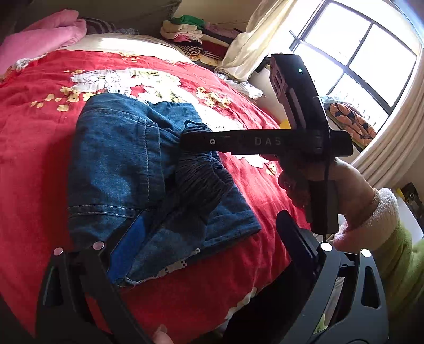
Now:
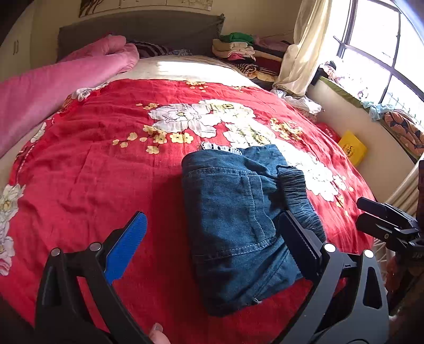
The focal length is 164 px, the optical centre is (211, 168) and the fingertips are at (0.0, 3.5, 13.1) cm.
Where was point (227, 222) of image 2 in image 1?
[109, 167]
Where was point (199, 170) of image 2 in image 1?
[94, 110]
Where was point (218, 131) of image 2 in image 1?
[134, 91]
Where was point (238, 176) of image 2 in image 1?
[134, 123]
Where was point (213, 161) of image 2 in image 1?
[113, 102]
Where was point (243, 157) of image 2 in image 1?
[148, 107]
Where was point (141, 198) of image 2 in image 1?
[38, 152]
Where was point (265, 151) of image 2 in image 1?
[177, 108]
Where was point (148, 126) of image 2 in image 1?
[66, 87]
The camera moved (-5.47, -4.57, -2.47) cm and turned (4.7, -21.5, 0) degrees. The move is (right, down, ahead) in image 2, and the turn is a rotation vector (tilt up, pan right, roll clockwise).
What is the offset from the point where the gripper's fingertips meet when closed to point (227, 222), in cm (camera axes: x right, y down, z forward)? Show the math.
In image 1: (109, 167)
Lens distortion: too large to triangulate
Estimated depth ≈ 14.5 cm
Right of the camera ≈ 1.5 cm
Down from the camera ≈ 5.0 cm
Offset = (right, down, depth) - fingertips = (1.5, 5.0, 14.5) - (0.0, 3.5, 13.1) = (1.5, 1.5, 1.4) cm
Between the fingers? no
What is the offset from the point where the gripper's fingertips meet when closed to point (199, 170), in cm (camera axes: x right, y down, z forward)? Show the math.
In image 1: (94, 110)
Lens distortion: too large to triangulate
Estimated depth ≈ 18.6 cm
Right of the camera = (x - centre x) · depth / focal length = (199 - 211) · 18.6 / 164 = -1.4 cm
Down from the camera = (y - centre y) · depth / focal length = (170 - 168) · 18.6 / 164 = 0.2 cm
Offset = (right, down, depth) - fingertips = (-1.4, 0.2, 18.6) - (0.0, 3.5, 13.1) = (-1.4, -3.3, 5.5) cm
Between the fingers? no
